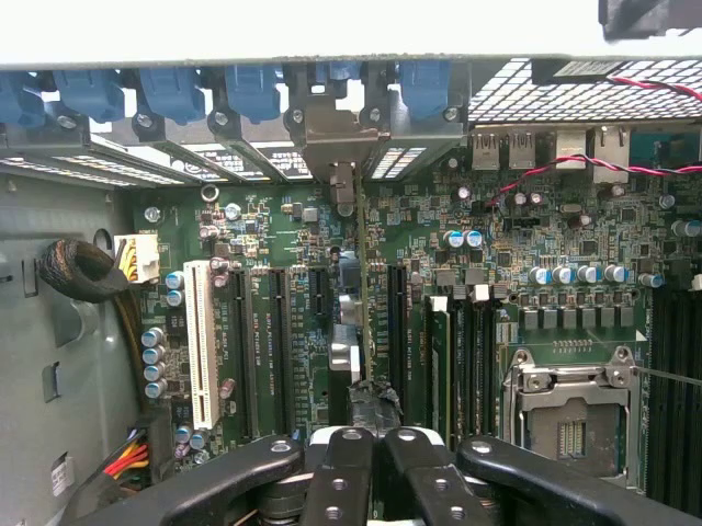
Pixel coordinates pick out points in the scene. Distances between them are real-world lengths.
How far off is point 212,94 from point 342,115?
0.112ft

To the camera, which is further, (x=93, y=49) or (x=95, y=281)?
(x=95, y=281)

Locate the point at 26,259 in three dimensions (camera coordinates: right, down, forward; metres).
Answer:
(-0.120, -0.003, 0.158)

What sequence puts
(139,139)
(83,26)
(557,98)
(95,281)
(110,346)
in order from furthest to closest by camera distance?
(110,346), (95,281), (557,98), (139,139), (83,26)

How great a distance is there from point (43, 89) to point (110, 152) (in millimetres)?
24

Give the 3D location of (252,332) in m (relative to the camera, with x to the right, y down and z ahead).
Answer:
(-0.052, 0.034, 0.229)

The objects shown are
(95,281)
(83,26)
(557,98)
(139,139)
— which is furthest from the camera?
(95,281)

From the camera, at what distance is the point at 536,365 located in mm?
233

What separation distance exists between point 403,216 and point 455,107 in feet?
0.369

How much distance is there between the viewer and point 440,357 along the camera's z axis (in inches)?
8.31

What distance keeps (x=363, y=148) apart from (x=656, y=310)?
0.659 ft

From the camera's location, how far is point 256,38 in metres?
0.074

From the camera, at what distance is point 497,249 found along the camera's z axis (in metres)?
0.228

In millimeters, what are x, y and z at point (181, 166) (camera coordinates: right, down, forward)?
(-68, -41, 173)

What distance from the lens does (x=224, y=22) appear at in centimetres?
7.4

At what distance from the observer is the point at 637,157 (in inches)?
8.69

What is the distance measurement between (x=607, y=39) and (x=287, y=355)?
194mm

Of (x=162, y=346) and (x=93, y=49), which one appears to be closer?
(x=93, y=49)

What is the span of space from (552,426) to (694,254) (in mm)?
121

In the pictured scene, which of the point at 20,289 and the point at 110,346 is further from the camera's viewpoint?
the point at 110,346

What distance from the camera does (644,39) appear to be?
0.249ft

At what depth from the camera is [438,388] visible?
0.722 feet

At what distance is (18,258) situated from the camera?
15.4cm
